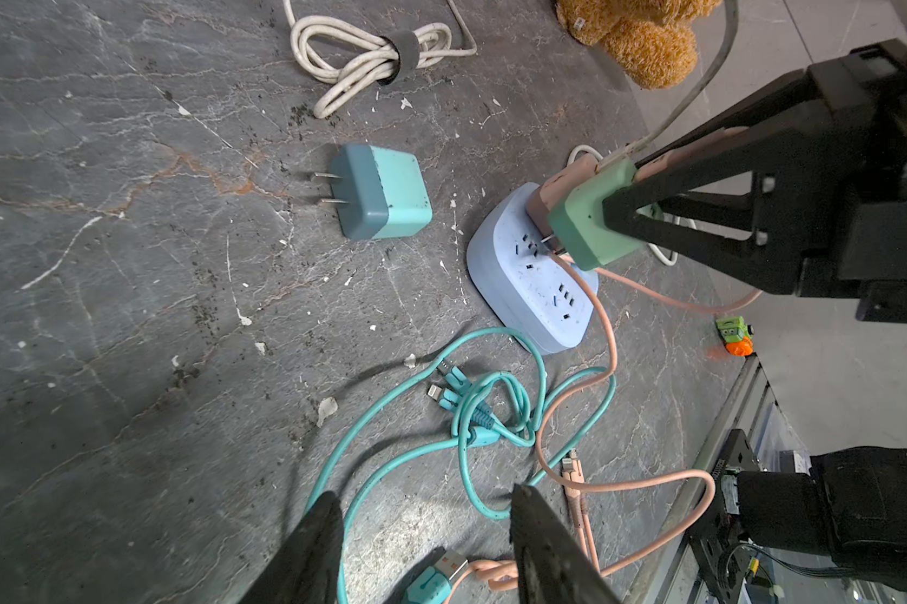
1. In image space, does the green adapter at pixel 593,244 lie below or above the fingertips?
Above.
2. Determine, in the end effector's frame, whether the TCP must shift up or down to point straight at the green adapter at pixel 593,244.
Up.
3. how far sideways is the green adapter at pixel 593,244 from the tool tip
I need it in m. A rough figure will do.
Right by 0.09 metres.
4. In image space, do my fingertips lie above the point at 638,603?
Yes.
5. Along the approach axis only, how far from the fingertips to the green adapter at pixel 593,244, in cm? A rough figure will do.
About 13 centimetres.
